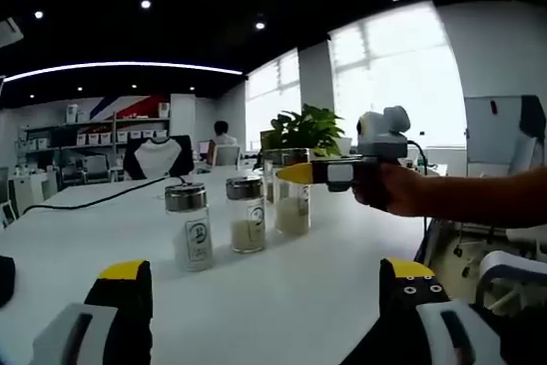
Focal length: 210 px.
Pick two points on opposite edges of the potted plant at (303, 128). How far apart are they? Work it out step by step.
Actual size ≈ 37.5 cm
Edge pixels: (271, 124), (339, 134)
Size in pixels = sqrt((339 - 271)^2 + (134 - 124)^2) = 69 px
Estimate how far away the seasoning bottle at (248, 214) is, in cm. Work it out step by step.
Actual size ≈ 3.8 cm
Edge pixels: (231, 216), (264, 213)
Size in pixels = sqrt((264 - 231)^2 + (216 - 213)^2) = 33 px
Distance = focal length * actual size / size in pixels = 210 * 3.8 / 33 = 24.2 cm
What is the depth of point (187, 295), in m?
0.151
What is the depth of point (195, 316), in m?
0.125
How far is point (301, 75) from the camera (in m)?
3.073
